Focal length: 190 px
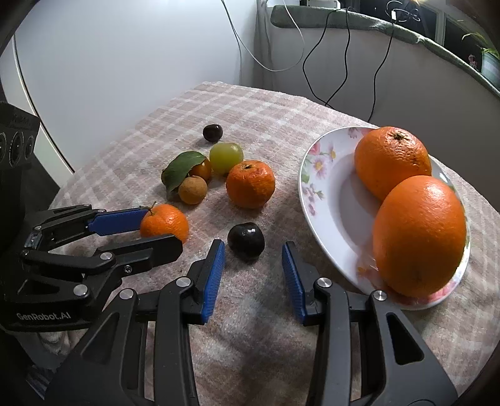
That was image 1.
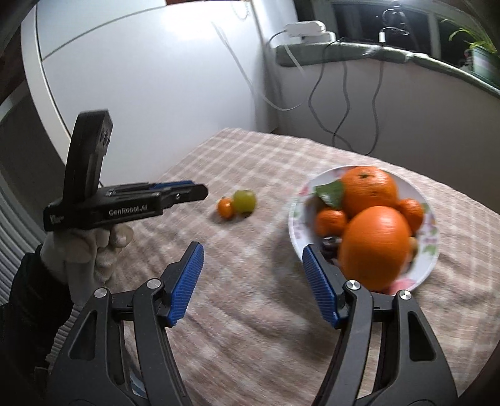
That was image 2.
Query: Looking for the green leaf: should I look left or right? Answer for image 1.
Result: left
